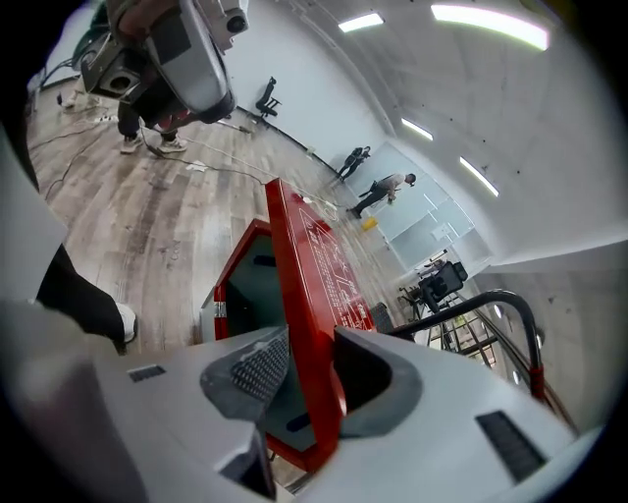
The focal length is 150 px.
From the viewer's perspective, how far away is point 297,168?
8.052ft

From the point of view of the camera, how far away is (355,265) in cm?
170.6

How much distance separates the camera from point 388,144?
14.203 ft

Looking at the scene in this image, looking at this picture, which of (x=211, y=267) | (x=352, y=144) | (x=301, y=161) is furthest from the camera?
(x=352, y=144)

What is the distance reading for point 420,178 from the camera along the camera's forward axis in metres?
3.73

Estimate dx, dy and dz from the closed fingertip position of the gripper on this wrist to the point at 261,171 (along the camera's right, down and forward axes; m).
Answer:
(-0.558, -0.993, 1.380)

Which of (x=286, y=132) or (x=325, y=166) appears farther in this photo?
(x=325, y=166)

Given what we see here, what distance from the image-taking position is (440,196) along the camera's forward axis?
11.142ft

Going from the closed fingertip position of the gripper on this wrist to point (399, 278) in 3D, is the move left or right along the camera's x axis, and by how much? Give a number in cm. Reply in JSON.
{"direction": "right", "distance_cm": 193.5}

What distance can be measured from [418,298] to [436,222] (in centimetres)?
256.9

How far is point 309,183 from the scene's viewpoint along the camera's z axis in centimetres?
235.5

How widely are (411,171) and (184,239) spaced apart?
5700mm

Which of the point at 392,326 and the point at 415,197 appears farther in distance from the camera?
the point at 415,197

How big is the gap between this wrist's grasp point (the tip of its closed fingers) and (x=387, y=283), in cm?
240.5

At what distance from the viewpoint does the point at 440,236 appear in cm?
342.8

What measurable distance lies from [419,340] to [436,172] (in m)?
4.74

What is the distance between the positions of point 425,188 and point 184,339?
5.61m

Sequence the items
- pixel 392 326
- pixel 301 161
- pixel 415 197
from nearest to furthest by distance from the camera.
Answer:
pixel 392 326 < pixel 301 161 < pixel 415 197

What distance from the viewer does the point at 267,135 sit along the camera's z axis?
2.63 metres

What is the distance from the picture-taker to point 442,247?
3398mm

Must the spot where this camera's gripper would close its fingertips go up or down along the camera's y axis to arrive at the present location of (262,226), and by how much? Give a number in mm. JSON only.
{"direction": "up", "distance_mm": 98}

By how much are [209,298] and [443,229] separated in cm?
507.5

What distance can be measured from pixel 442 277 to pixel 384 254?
1.26 m

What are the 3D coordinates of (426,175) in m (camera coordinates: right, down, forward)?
(3.545, -2.486, 3.614)

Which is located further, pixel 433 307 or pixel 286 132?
pixel 286 132

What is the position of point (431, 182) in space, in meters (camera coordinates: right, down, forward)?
(3.623, -2.227, 3.536)

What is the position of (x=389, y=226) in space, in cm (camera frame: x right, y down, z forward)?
(245.5, -92.5, 438.6)
